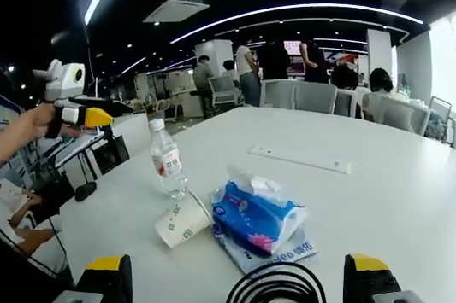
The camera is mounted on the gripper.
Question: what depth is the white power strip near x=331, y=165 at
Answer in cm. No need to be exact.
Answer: 44 cm.

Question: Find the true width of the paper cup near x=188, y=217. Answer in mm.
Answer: 54 mm.

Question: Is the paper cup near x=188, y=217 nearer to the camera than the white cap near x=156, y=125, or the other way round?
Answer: The paper cup.

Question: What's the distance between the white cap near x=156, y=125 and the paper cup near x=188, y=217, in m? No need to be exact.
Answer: 0.20 m.

